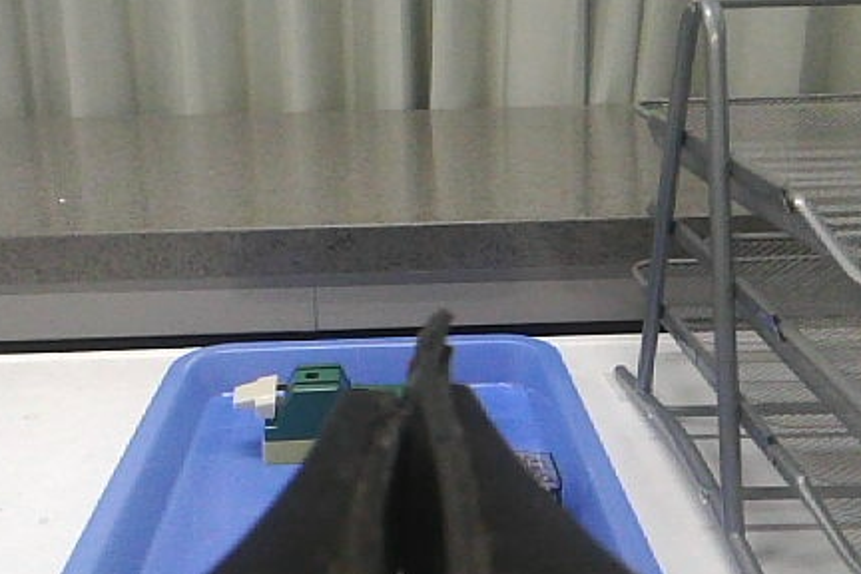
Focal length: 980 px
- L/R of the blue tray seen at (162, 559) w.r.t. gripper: Left.
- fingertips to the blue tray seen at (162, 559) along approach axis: 29.7 centimeters.
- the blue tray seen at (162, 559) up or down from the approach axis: Down.
